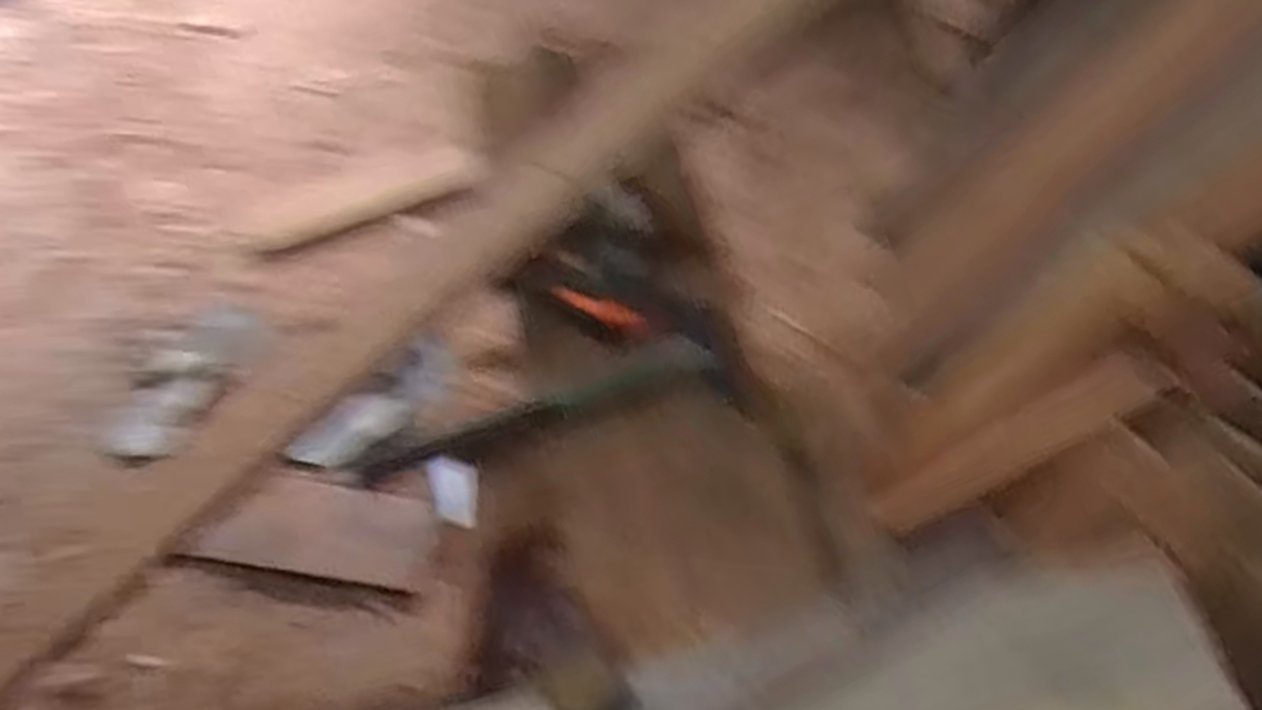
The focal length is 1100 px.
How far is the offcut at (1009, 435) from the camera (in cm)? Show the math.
Edges: (880, 522), (1157, 363)
Physical size ≈ 33.7 cm
Apparent size = √((1157 − 880)² + (522 − 363)²) = 319 px
Distance from the camera = focal length × physical size / apparent size = 1100 × 33.7 / 319 = 116.2 cm
